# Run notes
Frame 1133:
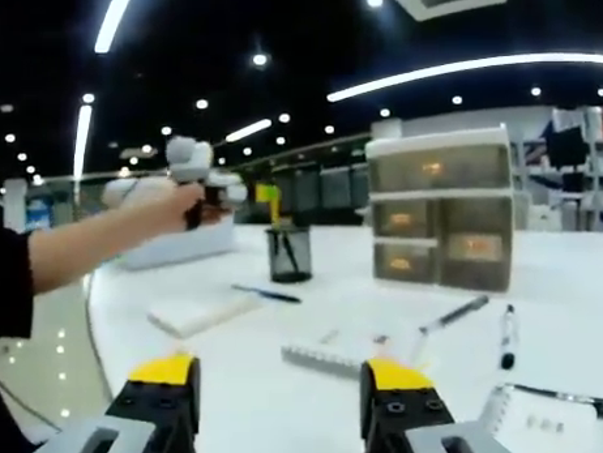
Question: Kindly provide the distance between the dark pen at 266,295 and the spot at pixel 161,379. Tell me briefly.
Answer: About 34.7 centimeters, straight-line.

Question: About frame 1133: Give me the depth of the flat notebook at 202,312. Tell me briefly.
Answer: Somewhere near 32.2 centimeters.

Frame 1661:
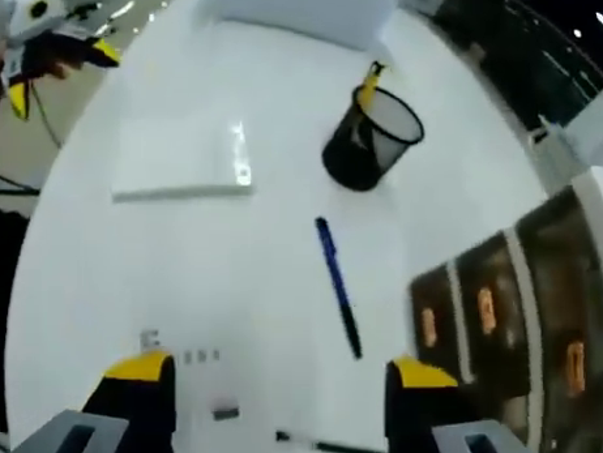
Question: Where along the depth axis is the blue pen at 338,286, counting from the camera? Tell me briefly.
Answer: About 25.8 centimeters.

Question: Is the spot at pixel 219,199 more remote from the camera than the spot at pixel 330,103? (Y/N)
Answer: N

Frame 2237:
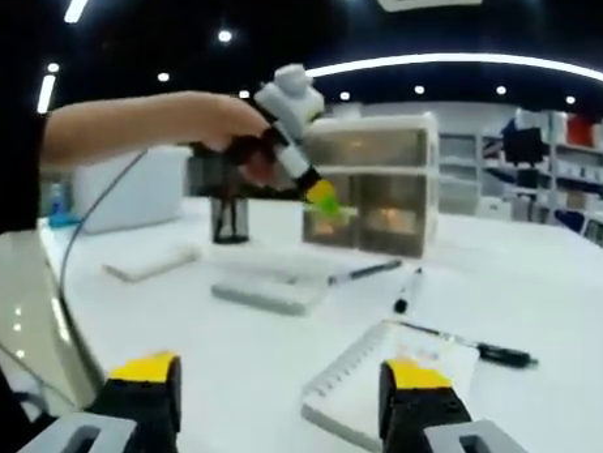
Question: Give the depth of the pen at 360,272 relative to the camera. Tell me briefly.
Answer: Estimated at 36.3 centimeters.

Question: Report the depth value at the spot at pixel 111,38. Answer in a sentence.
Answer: The spot at pixel 111,38 sits about 225.5 centimeters away.

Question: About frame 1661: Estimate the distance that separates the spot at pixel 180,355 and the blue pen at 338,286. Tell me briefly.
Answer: Close to 15.4 centimeters.

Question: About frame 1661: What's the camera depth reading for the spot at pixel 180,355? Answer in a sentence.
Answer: I'd estimate 17.8 centimeters.

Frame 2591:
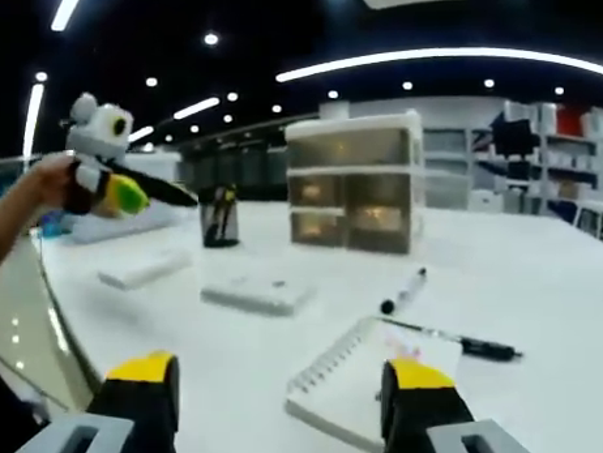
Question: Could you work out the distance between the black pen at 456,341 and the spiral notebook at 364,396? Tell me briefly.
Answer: Approximately 9.6 centimeters.

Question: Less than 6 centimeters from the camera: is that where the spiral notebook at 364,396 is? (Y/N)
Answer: N

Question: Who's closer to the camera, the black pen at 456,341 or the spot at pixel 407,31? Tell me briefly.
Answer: Closer: the black pen at 456,341

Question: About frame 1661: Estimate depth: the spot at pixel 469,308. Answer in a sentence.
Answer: That's 19.5 centimeters.

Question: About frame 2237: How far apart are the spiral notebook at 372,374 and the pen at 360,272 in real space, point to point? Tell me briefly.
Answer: Estimated: 21.6 centimeters.

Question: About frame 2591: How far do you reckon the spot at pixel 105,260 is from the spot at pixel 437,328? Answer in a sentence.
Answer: It comes to 58.1 centimeters.

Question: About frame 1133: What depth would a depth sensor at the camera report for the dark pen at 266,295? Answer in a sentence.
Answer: The depth is 42.1 centimeters.

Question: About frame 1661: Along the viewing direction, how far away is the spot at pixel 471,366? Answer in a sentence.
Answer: I'd say 17.6 centimeters.

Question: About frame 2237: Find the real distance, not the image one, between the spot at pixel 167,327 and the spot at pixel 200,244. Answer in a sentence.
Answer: That's roughly 33.0 centimeters.

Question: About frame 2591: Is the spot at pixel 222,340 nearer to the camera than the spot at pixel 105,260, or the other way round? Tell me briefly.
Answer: The spot at pixel 222,340.

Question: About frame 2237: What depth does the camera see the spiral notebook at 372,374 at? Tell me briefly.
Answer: Maybe 15.2 centimeters.

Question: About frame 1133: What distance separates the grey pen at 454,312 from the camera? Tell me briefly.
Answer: Close to 28.1 centimeters.

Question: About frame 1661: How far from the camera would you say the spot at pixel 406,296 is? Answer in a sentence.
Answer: The camera is 28.1 centimeters from the spot at pixel 406,296.

